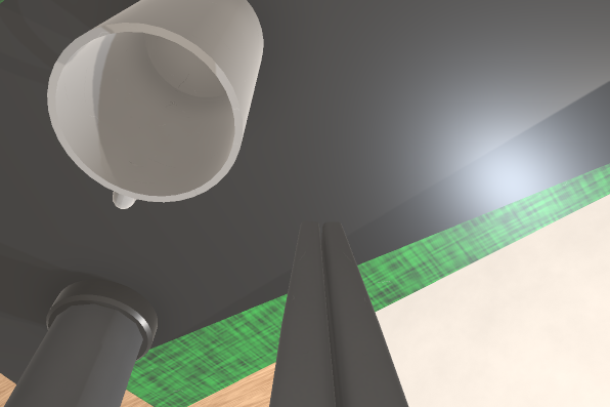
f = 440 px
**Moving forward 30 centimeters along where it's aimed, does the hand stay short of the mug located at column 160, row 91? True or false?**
False.

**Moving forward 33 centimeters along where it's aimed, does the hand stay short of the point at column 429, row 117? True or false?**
False.

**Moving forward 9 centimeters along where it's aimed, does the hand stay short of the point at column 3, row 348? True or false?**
True.

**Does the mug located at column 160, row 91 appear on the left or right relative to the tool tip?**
Looks like left.

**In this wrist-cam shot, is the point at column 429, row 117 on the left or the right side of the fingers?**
It's right for the point at column 429, row 117.

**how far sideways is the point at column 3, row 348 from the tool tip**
Something like 11.1 inches to the left.

